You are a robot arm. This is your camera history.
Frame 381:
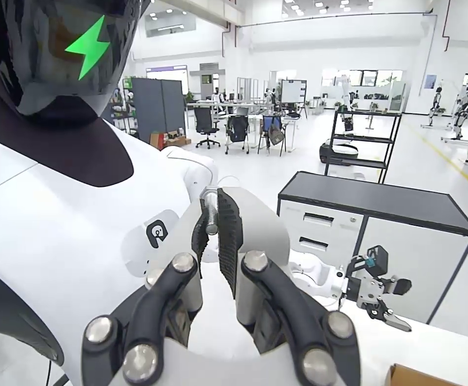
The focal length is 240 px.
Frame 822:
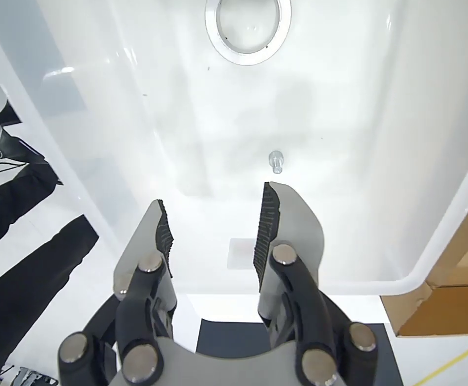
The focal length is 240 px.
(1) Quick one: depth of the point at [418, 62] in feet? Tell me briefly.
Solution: Looks like 0.5 ft.
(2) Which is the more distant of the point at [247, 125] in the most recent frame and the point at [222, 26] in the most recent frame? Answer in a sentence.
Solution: That would be the point at [247, 125] in the most recent frame.
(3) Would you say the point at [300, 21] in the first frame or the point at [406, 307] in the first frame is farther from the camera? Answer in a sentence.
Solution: That would be the point at [300, 21] in the first frame.
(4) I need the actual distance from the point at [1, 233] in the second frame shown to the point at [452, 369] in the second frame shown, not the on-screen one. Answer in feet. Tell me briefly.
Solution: Somewhere around 14.0 ft.
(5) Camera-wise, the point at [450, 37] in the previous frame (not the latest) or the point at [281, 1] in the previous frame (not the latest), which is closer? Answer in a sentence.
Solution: The point at [450, 37] in the previous frame (not the latest) is closest.
